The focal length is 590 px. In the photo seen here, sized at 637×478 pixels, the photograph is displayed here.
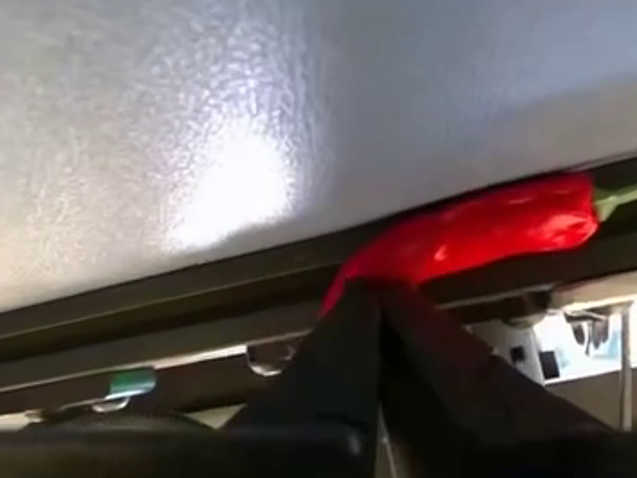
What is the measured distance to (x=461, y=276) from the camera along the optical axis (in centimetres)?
11.1

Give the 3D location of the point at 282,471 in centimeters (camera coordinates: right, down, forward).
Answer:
(-0.2, 1.3, 3.4)

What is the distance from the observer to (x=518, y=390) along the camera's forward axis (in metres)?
0.067

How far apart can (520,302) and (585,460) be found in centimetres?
7.8

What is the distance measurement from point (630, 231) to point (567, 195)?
18mm

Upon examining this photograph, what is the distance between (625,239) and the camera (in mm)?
105

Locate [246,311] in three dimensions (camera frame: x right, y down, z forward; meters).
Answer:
(-0.015, 0.015, 0.126)

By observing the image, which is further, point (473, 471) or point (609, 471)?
point (473, 471)

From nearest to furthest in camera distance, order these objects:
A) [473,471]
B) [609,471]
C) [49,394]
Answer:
[609,471]
[473,471]
[49,394]

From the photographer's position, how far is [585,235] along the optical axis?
100 mm

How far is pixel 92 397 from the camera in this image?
14.1 centimetres

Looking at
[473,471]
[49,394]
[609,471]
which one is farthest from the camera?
[49,394]

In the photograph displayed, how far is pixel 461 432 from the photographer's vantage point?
0.062 metres

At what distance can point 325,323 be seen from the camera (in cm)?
8.6

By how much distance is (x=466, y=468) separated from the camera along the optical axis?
2.44 inches

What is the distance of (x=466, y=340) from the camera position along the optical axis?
0.080 metres

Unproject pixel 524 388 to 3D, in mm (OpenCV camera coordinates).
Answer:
(23, 17, 67)

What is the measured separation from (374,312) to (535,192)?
0.115ft

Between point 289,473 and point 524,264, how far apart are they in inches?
3.33

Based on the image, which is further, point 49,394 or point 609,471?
point 49,394

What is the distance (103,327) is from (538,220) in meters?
0.095
